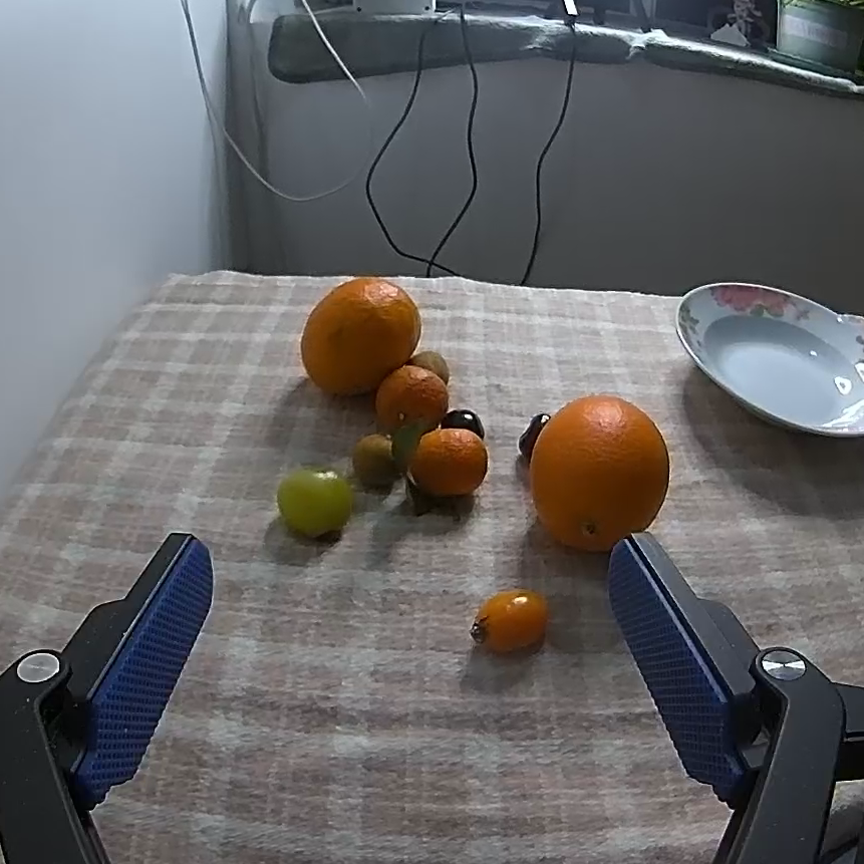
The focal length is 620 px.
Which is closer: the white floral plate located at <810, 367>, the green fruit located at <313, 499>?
the green fruit
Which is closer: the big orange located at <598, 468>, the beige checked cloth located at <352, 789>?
the beige checked cloth
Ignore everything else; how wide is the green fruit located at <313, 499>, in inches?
1.4 inches
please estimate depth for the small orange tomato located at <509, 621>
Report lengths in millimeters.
221 millimeters
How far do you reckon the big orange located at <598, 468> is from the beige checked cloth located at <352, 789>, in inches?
6.2 inches
